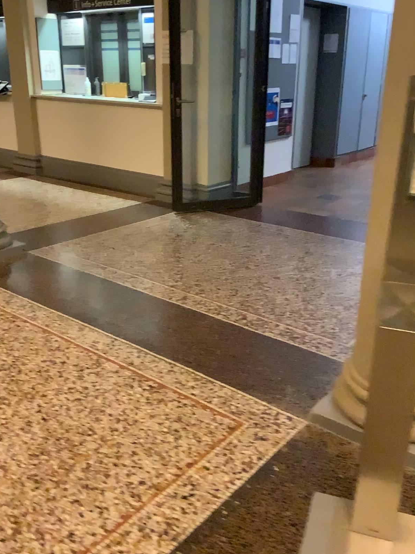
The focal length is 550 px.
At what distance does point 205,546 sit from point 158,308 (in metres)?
1.73

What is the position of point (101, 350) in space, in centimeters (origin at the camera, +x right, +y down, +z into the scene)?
(-53, 37, 279)

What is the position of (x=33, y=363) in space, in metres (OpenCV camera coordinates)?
(-0.83, 0.41, 2.66)

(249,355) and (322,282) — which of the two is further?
(322,282)

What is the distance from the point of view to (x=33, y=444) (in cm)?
210

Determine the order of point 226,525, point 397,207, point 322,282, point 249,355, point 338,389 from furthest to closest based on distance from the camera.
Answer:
point 322,282 > point 249,355 > point 338,389 > point 226,525 > point 397,207

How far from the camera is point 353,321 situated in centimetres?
302

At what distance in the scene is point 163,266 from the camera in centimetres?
393

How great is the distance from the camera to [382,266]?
1.52 m

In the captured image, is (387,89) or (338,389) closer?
(387,89)

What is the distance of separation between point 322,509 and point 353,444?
1.29ft

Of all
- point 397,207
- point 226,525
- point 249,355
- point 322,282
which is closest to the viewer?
point 397,207

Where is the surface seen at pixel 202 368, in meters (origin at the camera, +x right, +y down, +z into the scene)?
(-0.02, 0.44, 2.64)

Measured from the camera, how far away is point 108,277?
147 inches

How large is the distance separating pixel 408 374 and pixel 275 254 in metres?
2.81

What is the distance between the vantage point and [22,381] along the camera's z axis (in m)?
2.51

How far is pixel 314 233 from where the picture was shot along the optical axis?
4785 millimetres

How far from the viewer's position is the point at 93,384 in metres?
2.50

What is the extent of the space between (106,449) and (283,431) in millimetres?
687

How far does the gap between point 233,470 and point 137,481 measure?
0.34 meters

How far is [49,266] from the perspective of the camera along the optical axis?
3.90 m

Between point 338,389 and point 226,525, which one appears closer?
point 226,525

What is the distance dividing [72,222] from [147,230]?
71 cm
